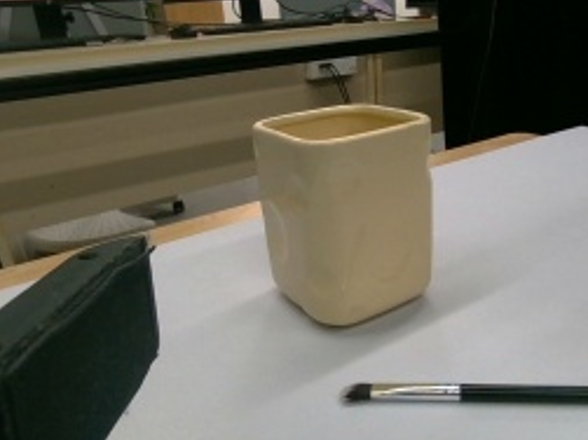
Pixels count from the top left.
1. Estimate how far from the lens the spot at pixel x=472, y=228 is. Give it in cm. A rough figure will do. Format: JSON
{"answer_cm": 39}
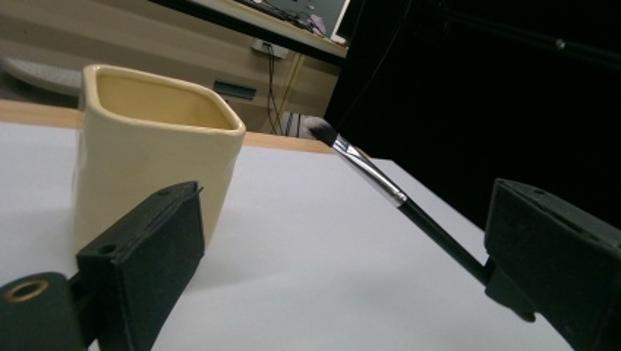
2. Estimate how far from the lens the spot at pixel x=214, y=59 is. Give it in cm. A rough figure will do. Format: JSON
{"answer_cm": 139}
